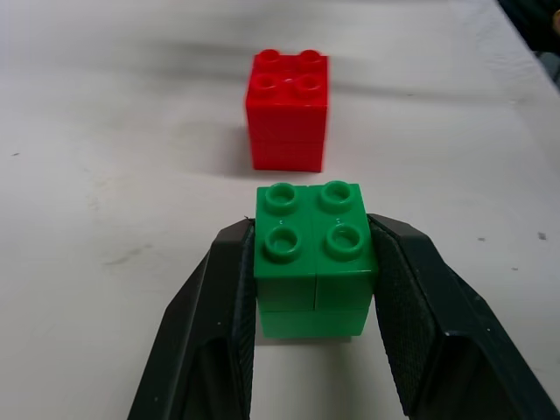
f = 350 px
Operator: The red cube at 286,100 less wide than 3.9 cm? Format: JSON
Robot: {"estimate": true}
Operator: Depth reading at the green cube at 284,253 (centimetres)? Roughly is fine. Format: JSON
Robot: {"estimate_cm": 8}
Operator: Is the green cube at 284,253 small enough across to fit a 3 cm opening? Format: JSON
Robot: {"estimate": true}
